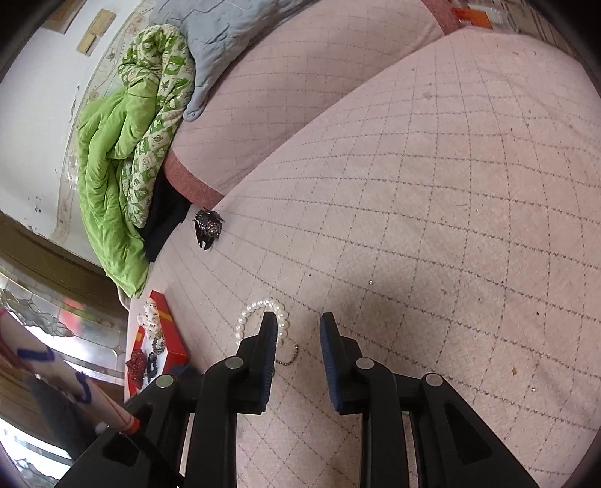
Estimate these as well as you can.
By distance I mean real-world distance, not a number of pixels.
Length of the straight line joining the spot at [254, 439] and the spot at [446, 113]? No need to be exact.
Straight line: 391 millimetres.
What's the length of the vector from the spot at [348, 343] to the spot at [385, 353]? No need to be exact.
~68 millimetres
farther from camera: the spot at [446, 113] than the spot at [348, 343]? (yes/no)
yes
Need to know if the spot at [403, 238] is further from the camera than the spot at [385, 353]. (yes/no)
yes
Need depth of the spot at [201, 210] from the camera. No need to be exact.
It's 396 millimetres away.
